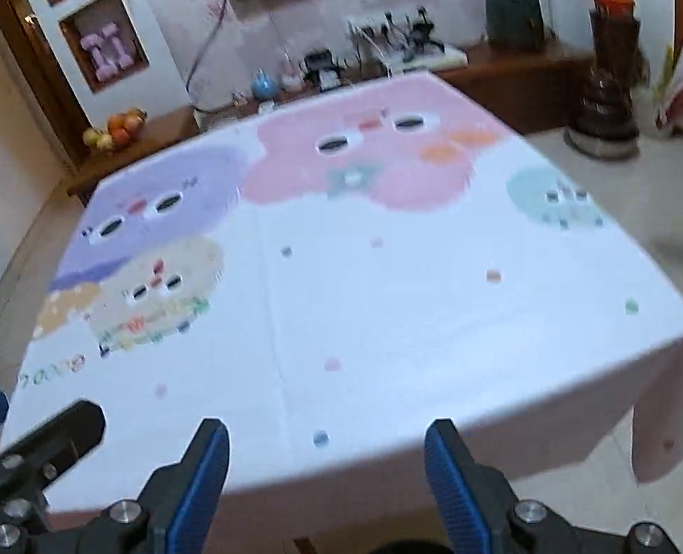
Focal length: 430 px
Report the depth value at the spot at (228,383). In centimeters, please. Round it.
32 cm

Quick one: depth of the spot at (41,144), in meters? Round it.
2.58 m

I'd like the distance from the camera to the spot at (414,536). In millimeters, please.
548 mm

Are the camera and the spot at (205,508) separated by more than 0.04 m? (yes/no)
yes

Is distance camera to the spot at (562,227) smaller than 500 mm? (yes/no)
yes

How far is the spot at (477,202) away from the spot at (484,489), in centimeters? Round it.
37 cm

